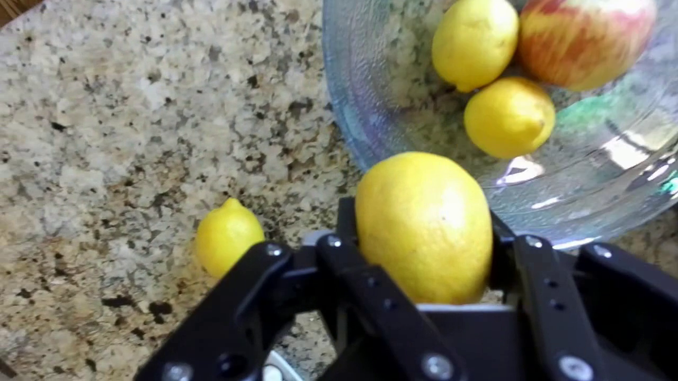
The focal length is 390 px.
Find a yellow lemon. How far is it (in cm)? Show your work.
Pixel: (424, 227)
Edges: (357, 228), (492, 228)
Apparent span = 492 − 357 = 135 px
Physical span ≈ 4.8 cm
Distance = focal length × physical span ÷ apparent span = 390 × 4.8 ÷ 135 = 13.9 cm
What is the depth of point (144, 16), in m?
0.302
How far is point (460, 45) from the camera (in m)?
0.269
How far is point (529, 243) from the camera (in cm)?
12.5
